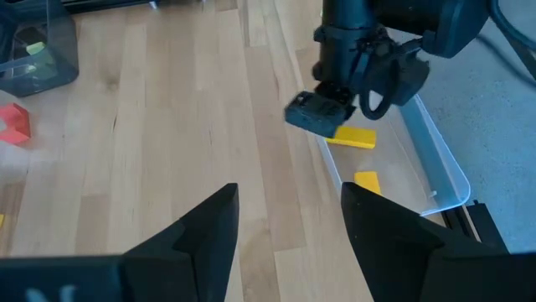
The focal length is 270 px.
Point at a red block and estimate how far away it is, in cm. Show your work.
Pixel: (13, 113)
Edges: (15, 104), (15, 143)
Span in the image = 143 - 104 = 39 px
True span ≈ 6.7 cm
Depth = focal length × true span / span in the image = 270 × 6.7 / 39 = 46.4 cm
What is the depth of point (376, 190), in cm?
38.0
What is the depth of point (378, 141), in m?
0.426
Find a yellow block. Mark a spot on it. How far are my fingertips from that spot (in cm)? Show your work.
Where the fingertips would meet: pixel (293, 197), depth ≈ 10.9 cm
Yellow block: pixel (365, 179), depth ≈ 38.7 cm
Forward = object depth - fingertip depth = 38.7 - 10.9 = 27.8 cm
Right of the fingertips ≈ 13.0 cm
Down from the fingertips ≈ 2.1 cm
Distance = √(forward² + right² + down²) = √(27.8² + 13.0² + 2.1²) = 30.8 cm
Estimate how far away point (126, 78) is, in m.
0.502
